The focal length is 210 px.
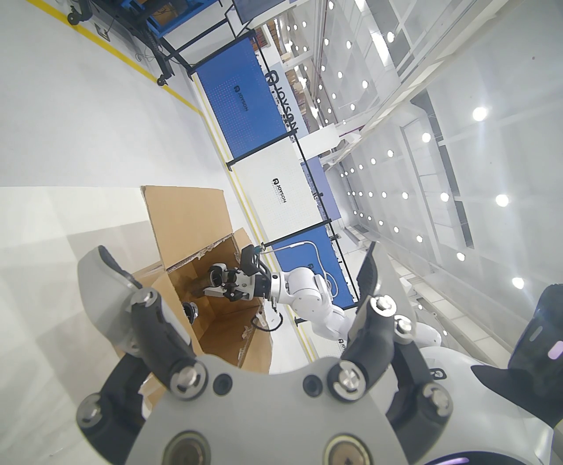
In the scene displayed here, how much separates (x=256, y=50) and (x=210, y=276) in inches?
150.27

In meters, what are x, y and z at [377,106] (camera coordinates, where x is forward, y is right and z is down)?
(5.036, 2.679, -3.190)

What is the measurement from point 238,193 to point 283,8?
246.4 centimetres

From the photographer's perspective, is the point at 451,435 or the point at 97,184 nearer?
the point at 451,435

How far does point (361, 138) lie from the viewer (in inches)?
235.71

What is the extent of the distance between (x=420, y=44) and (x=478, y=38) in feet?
3.34

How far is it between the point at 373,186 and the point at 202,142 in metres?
5.99

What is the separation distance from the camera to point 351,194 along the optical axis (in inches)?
278.74

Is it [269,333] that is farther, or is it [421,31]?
[421,31]

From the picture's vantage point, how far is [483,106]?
332.7 centimetres

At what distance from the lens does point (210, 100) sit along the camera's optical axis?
3.10 m

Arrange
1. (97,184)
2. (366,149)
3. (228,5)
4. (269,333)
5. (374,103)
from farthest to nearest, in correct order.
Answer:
(366,149) → (374,103) → (228,5) → (97,184) → (269,333)

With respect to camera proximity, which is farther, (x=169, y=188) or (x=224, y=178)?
(x=224, y=178)

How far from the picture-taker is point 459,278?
5.13 metres

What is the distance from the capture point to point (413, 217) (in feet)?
19.55

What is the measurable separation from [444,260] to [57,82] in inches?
294.03

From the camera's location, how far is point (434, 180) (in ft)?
15.97

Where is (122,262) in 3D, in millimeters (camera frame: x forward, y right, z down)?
(412, -292, 52)

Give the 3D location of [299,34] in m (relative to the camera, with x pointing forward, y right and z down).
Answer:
(5.529, 0.852, -5.590)

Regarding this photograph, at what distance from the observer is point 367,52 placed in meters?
4.47

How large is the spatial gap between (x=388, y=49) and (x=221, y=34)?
12.470 ft

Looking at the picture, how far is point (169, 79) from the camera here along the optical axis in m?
2.42

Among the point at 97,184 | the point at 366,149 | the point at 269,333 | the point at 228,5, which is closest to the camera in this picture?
the point at 269,333
